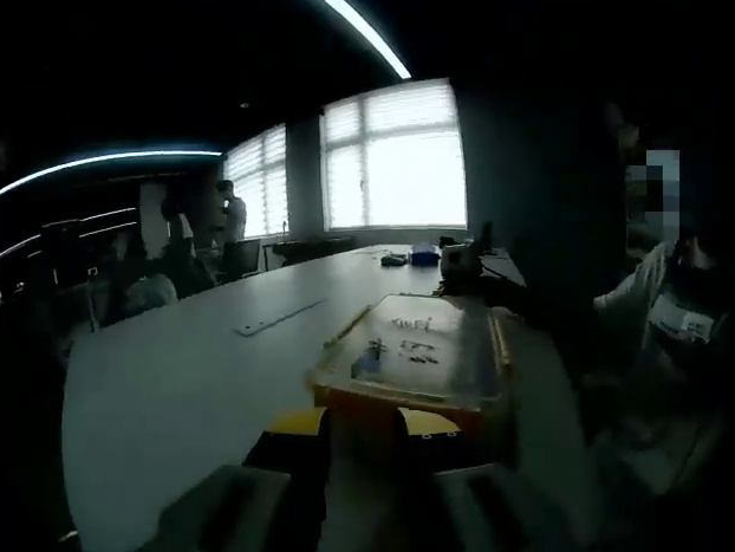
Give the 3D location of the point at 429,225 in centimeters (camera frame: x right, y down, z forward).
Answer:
(66.8, -55.5, 262.7)

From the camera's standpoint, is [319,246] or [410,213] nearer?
[410,213]

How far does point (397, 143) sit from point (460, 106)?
2.819ft

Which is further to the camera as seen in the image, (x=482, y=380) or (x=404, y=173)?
(x=404, y=173)

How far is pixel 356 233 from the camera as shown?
3.067 m

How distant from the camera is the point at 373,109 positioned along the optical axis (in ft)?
8.646

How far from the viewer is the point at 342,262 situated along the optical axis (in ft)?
4.393

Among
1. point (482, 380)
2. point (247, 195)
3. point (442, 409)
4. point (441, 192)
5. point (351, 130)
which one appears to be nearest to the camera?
point (442, 409)

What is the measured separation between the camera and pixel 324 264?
1.342 metres

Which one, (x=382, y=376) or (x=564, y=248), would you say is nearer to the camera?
(x=382, y=376)

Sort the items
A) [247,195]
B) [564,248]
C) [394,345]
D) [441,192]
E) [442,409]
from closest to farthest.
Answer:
[442,409] < [394,345] < [564,248] < [441,192] < [247,195]

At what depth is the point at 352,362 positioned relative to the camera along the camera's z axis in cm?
20.8

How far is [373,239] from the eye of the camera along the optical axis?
2.959m

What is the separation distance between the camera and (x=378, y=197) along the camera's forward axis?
2.864 metres

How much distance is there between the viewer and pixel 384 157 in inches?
107.04

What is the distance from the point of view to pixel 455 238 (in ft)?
8.073

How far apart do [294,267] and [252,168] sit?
3.603 m

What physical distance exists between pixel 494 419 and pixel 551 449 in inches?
4.78

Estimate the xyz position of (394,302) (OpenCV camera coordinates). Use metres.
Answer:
(0.037, 0.037, 0.351)

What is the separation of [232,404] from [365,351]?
0.205 metres

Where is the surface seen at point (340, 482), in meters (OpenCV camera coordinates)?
(-0.023, 0.177, 0.161)

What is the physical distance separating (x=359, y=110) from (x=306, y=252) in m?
2.005

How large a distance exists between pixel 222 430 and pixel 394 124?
3106 millimetres
